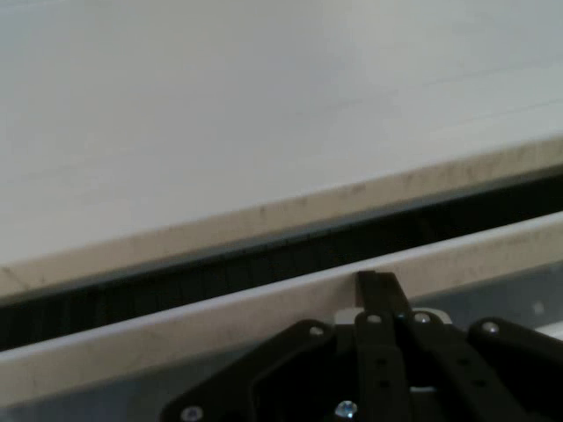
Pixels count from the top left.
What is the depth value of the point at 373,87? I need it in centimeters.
25 centimetres
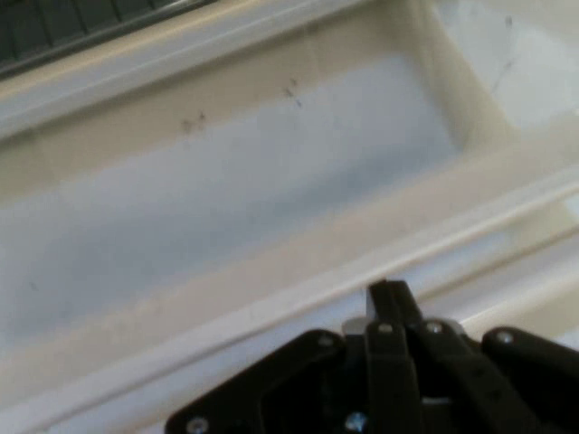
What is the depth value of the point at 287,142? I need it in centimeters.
38 centimetres
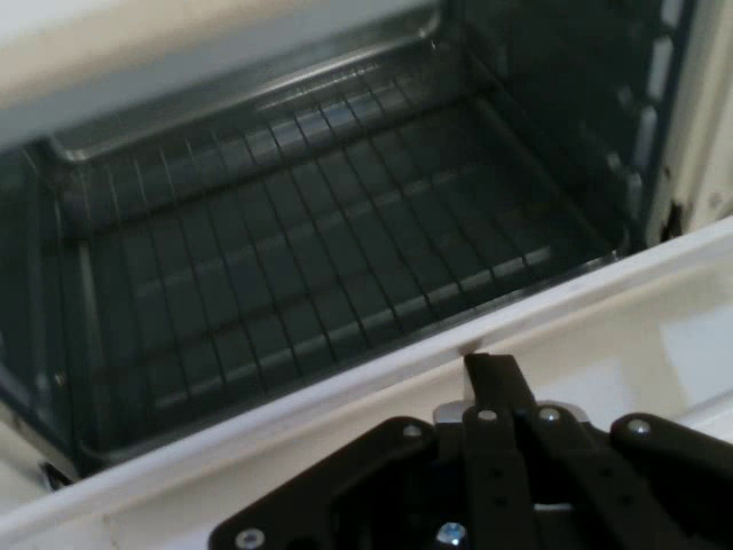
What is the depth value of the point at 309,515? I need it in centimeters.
11 centimetres
